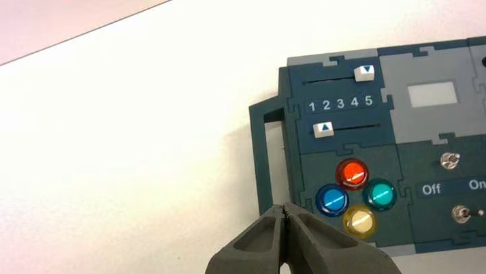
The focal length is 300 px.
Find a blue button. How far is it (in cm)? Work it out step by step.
Location: (331, 200)
Endpoints: (318, 191), (345, 210)
Apparent size = sqrt((345 - 318)**2 + (210 - 191)**2) = 33 px
Physical size ~ 3.1 cm
Distance from the camera = focal length * physical size / apparent size = 300 * 3.1 / 33 = 28.2 cm
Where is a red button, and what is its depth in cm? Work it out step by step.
Location: (352, 174)
Endpoints: (337, 169), (367, 177)
Apparent size = sqrt((367 - 337)**2 + (177 - 169)**2) = 31 px
Physical size ~ 3.0 cm
Distance from the camera = focal length * physical size / apparent size = 300 * 3.0 / 31 = 29.0 cm
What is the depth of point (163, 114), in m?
0.40
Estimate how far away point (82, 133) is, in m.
0.40
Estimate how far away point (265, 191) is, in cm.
29.5
